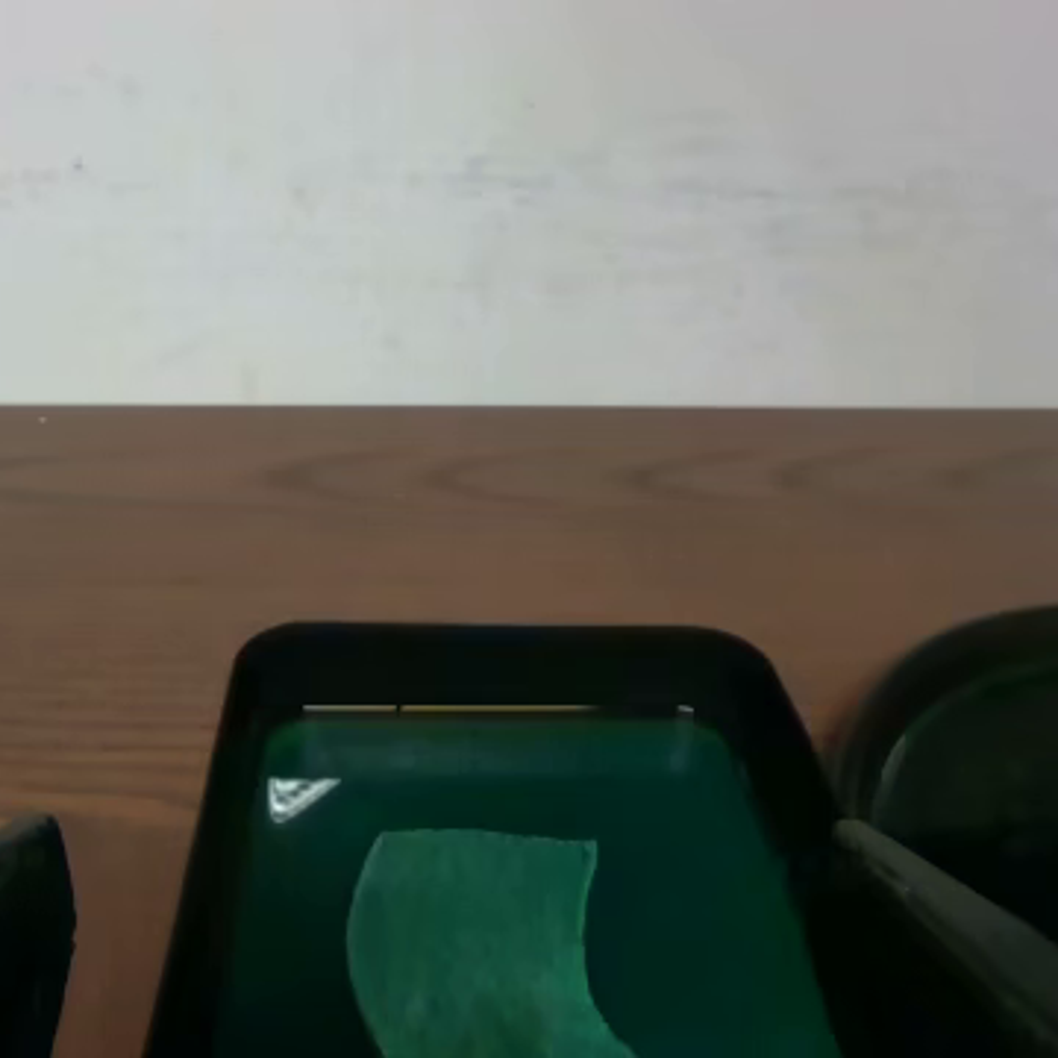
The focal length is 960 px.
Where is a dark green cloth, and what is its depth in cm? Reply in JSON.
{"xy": [465, 941], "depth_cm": 24.8}
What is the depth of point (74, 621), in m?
0.410
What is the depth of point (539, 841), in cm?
27.0
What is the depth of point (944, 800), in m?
0.332
